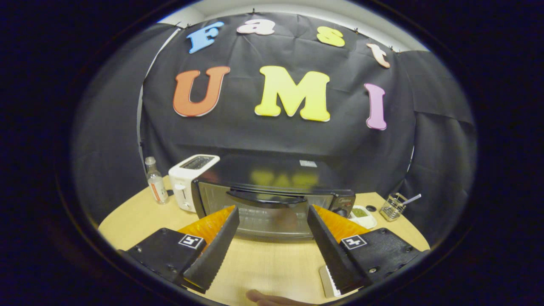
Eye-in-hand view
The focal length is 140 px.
Out of the point at (341,126) and the point at (284,245), the one further from the camera is the point at (341,126).
A string stretched from the point at (225,77) to the point at (225,89) would measure 0.08 m.
From the viewpoint of this photo, the point at (273,249) is 0.26 m away.
The distance between the lens and the point at (261,55) is 0.51 m.
In the real scene, the point at (284,245) and the point at (273,249) are separated by 0.03 m, point to point.
The direct distance between the point at (273,226) and the point at (341,126) works out to 0.58 m.
Of the point at (225,77) and the point at (273,226), the lower depth value goes to the point at (273,226).
